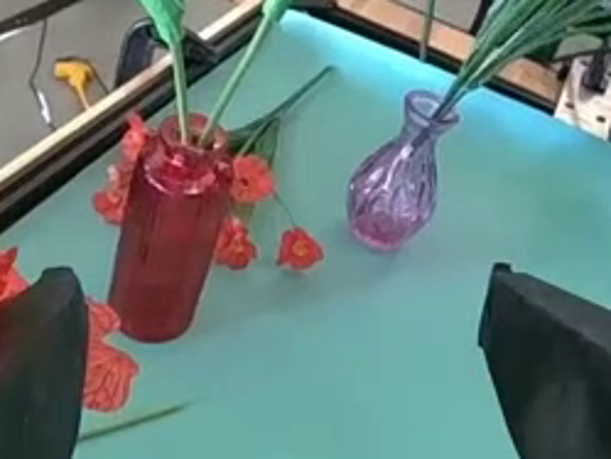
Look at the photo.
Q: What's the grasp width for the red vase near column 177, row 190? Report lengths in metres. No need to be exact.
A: Approximately 0.05 metres.
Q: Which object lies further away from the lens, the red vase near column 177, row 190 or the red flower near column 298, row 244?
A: The red flower, it's more distant.
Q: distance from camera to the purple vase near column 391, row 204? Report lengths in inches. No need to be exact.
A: 21 inches from the camera.
